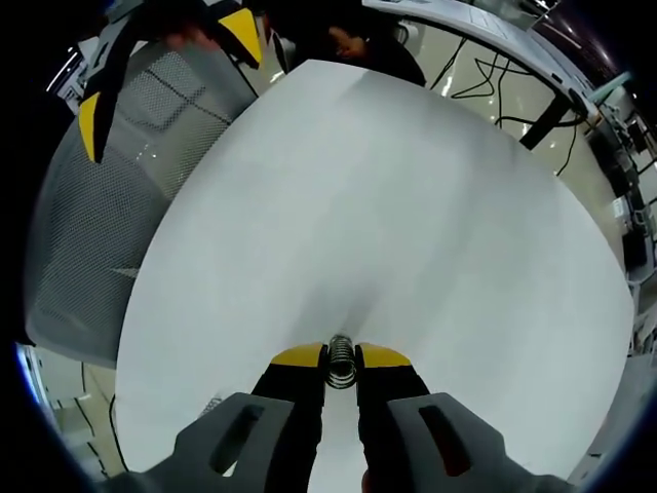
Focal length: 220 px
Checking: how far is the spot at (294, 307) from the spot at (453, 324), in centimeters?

About 13.2 centimeters

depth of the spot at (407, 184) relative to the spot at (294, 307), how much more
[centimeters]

About 2.6 centimeters

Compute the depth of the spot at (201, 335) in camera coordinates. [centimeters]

About 15.6 centimeters

